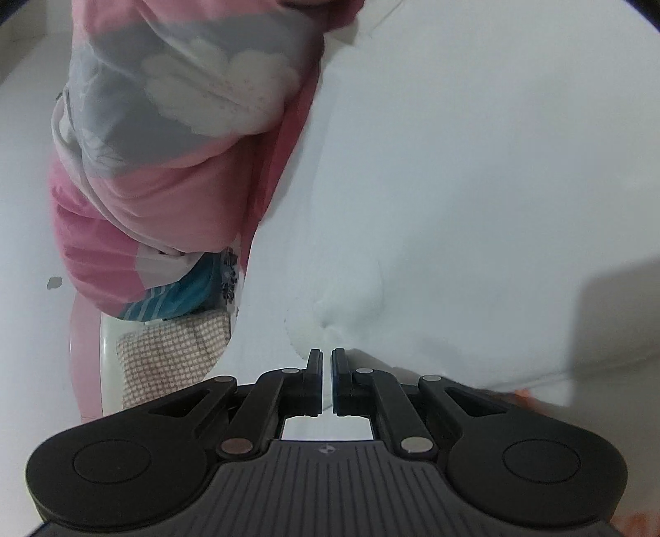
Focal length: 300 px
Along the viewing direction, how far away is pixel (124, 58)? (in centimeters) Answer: Roughly 13.5 centimeters.
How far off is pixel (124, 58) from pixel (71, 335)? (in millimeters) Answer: Roughly 1202 millimeters.
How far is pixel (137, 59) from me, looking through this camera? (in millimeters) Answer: Roughly 140 millimeters.
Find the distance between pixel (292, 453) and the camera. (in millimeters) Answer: Roughly 54 millimeters.
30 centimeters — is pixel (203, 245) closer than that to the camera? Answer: No.
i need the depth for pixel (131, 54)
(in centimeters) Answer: Roughly 13.5 centimeters.
